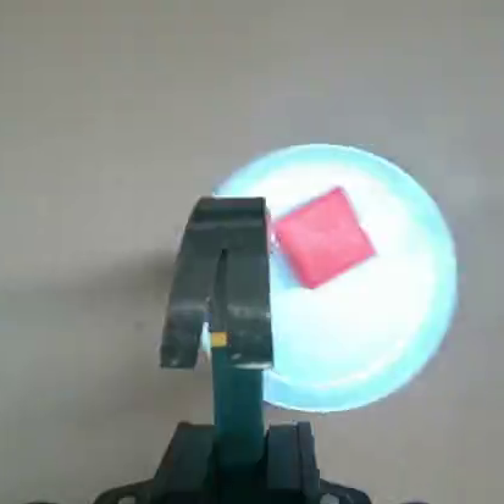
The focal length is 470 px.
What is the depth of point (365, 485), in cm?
36.0
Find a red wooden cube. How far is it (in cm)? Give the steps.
Position in the image: (322, 238)
Edges: (286, 258), (358, 220)
Span in pixels = √((358 - 286)² + (258 - 220)²) = 81 px
True span ≈ 5.0 cm
Distance = focal length × true span / span in pixels = 470 × 5.0 / 81 = 29.0 cm
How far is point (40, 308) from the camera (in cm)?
33.3
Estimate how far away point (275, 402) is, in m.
0.332
